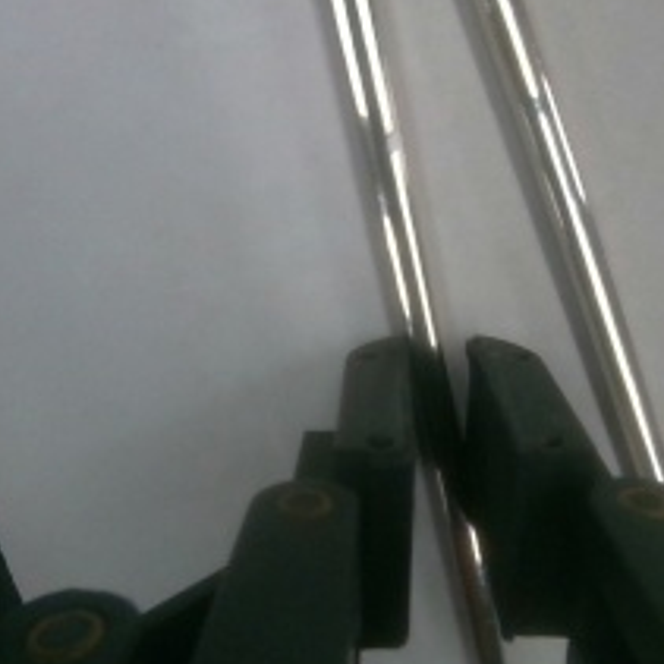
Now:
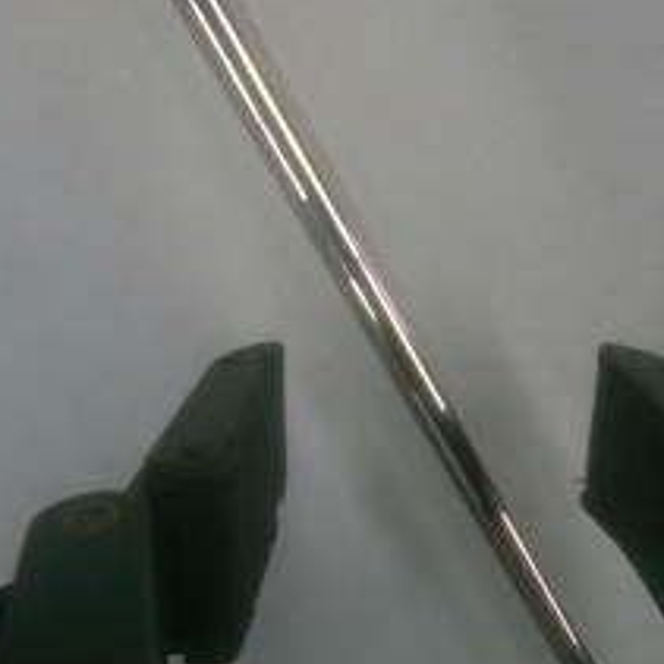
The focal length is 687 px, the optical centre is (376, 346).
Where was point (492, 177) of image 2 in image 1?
out of view
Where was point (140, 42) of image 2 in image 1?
out of view
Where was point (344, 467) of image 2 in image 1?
hidden
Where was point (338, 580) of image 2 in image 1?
hidden
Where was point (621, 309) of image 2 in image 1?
out of view
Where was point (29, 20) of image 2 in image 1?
out of view
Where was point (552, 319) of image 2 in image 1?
out of view
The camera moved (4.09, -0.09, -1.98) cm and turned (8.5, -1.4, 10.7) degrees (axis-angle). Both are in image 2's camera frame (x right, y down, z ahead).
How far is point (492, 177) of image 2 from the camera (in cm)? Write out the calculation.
Same point in image 1: out of view, so can't triangulate
Estimated depth ≈ 13.0 cm
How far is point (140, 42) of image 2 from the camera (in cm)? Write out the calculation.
Same point in image 1: out of view, so can't triangulate
Estimated depth ≈ 12.7 cm
